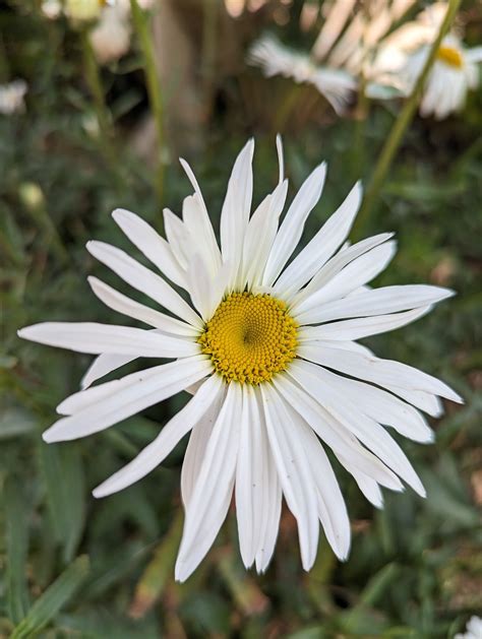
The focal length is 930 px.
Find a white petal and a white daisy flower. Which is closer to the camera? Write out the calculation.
White petal: at (212, 487), depth ≈ 19.7 cm
White daisy flower: at (257, 366), depth ≈ 22.2 cm
Depths: 19.7 < 22.2
Answer: white petal
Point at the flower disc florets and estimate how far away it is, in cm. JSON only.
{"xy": [250, 337], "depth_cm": 22.1}
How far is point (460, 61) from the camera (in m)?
0.326
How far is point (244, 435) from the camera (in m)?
0.212
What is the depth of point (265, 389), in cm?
22.3
